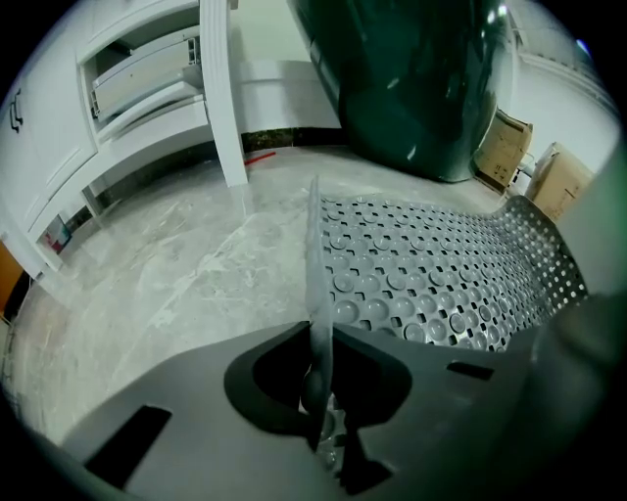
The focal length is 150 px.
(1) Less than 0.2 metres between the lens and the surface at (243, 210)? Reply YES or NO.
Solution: NO
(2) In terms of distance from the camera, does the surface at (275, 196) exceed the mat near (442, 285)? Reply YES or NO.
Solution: YES
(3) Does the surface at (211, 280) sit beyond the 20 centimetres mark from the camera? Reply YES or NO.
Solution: NO
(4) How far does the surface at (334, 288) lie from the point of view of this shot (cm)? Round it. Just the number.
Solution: 14
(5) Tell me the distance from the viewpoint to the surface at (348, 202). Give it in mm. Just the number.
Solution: 252
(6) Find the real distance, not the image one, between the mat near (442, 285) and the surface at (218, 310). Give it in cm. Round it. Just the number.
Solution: 24
